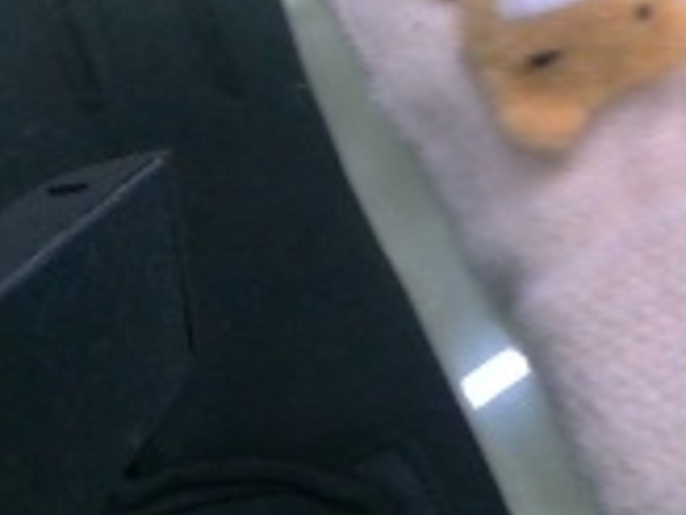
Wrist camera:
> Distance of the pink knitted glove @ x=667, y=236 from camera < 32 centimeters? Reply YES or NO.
YES
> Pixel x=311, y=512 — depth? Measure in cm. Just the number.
17.2
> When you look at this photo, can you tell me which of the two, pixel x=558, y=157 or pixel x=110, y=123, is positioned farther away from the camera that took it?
pixel x=110, y=123
